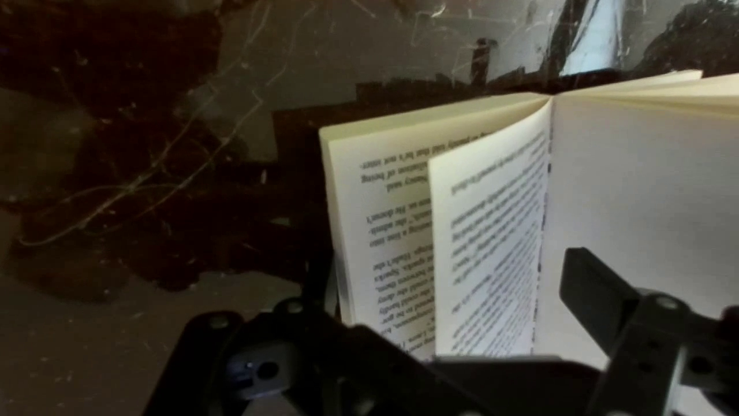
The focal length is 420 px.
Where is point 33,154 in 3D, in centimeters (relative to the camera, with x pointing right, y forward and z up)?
(-8.7, 10.9, 1.5)

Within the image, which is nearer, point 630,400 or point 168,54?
point 630,400

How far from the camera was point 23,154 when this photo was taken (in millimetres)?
108

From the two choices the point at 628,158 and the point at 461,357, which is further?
the point at 628,158

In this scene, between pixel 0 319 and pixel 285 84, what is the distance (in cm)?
10.4

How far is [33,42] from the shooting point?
10.3 cm

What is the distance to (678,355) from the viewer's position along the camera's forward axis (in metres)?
0.088

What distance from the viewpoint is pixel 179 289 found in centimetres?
13.9

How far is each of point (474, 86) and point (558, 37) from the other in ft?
0.172

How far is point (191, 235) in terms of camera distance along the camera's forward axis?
0.444 feet

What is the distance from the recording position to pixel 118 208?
4.83 inches

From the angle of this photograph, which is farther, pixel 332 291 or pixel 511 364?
pixel 332 291

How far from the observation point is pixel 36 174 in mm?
111

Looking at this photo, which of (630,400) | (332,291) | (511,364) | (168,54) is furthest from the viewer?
(332,291)

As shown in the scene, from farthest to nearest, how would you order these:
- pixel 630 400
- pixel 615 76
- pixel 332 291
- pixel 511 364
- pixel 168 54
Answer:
pixel 615 76, pixel 332 291, pixel 168 54, pixel 511 364, pixel 630 400

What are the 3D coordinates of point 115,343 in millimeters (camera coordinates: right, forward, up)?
(-80, 133, -41)

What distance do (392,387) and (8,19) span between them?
0.394ft

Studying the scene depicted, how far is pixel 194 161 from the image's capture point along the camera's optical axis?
0.129 meters

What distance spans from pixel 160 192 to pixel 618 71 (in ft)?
0.732

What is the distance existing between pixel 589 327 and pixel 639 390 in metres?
0.071

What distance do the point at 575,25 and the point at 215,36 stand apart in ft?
0.526

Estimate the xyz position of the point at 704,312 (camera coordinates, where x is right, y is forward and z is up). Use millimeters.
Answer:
(119, 152, -37)

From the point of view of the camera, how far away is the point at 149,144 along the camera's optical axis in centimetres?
12.2
